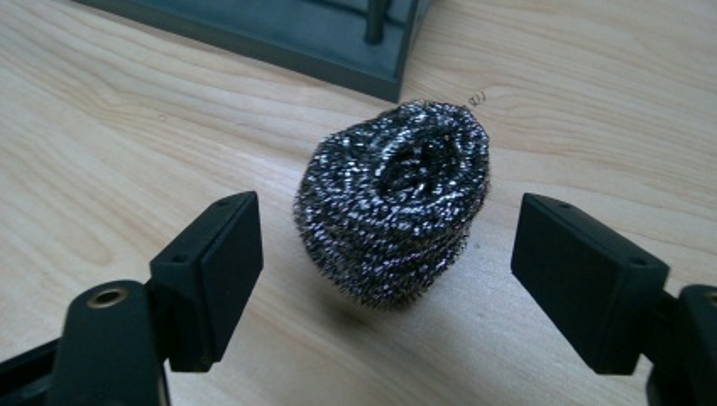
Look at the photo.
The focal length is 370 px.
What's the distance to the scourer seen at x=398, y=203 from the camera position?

9.9 centimetres

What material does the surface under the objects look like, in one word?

Wood

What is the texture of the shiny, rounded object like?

Wiry and tightly curled

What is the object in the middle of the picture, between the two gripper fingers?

It is a metal scourer.

